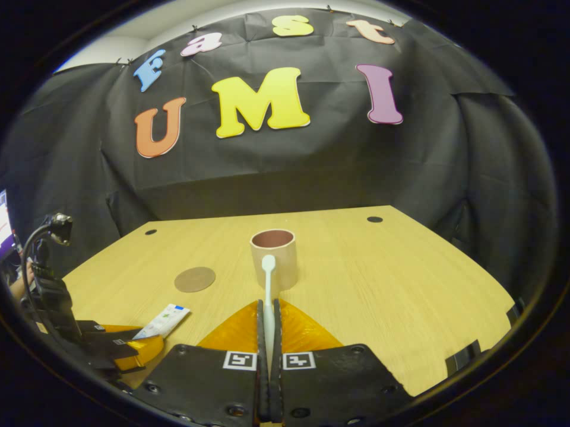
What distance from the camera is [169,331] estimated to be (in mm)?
192

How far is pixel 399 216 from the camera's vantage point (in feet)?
2.00

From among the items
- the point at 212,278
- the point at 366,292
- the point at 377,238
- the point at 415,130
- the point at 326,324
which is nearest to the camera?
the point at 326,324

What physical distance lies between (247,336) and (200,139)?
2.529 ft

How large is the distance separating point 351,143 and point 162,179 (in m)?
0.79

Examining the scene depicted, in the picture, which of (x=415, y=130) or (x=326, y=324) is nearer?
(x=326, y=324)

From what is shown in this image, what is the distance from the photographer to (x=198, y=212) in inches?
29.76

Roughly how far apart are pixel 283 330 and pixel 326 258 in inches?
12.87

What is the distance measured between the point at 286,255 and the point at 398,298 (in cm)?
21.7

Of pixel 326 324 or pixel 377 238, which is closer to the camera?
pixel 326 324

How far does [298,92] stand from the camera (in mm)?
565

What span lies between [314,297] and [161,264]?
390 mm

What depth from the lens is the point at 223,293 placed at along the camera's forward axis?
30.5cm

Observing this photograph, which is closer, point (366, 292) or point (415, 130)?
point (366, 292)

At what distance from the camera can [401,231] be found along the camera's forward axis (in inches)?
19.41

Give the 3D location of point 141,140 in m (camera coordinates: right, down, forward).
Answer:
(-0.678, -0.405, 0.646)

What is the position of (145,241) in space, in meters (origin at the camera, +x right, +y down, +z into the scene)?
(-0.513, 0.112, 0.553)

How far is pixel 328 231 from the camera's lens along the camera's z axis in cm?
55.4

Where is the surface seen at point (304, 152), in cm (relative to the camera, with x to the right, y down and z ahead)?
(7.3, -24.8, 64.3)

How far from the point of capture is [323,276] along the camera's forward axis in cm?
34.7

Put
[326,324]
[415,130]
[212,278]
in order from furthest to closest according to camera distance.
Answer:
[415,130] > [212,278] > [326,324]

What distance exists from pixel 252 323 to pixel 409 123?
84.7 cm

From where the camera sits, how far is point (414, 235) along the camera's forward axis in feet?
1.50
